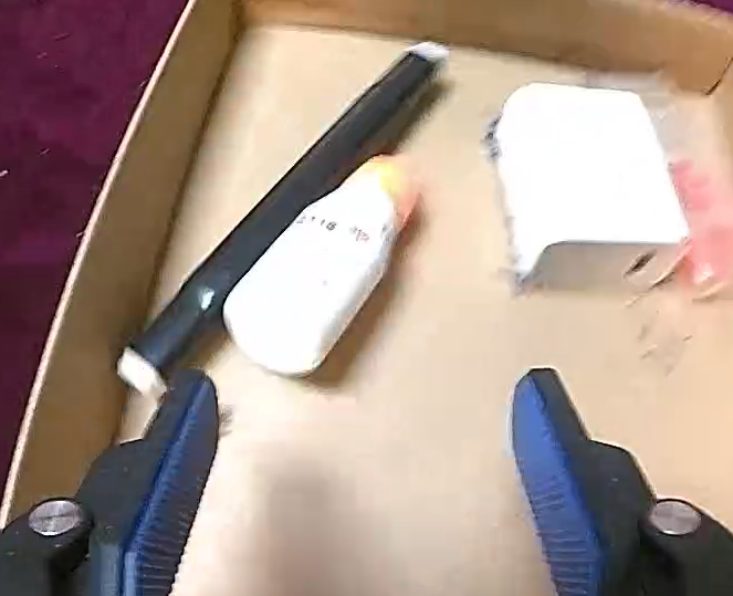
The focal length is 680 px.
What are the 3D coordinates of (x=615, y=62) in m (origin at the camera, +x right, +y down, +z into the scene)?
(0.094, -0.086, 0.231)

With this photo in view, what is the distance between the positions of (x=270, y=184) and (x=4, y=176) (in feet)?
0.283

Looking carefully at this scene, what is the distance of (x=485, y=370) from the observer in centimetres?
17.9

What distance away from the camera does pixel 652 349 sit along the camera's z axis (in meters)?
0.186

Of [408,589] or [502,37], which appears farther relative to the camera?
[502,37]

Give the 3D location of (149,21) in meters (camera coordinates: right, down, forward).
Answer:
(-0.082, -0.103, 0.232)

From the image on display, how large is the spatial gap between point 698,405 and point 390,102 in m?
0.131

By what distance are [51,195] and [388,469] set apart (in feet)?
0.419

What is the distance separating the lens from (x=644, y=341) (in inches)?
7.36

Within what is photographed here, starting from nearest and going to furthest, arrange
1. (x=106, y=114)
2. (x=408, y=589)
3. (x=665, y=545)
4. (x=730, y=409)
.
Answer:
(x=665, y=545)
(x=408, y=589)
(x=730, y=409)
(x=106, y=114)

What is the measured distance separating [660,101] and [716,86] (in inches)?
1.64

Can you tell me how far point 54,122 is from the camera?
0.204 metres

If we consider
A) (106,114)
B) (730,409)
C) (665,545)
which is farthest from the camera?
(106,114)

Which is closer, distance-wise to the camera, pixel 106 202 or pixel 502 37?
pixel 106 202

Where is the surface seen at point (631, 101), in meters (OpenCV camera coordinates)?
(0.085, -0.061, 0.198)

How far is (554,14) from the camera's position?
219 millimetres

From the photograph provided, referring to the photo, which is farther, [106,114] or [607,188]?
[106,114]

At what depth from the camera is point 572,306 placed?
0.190 metres

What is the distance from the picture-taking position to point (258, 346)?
6.41 inches

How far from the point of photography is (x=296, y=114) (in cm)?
21.5

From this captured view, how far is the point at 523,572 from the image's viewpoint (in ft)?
0.507

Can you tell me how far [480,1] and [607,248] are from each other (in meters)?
0.103

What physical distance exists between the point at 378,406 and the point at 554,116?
0.322 ft
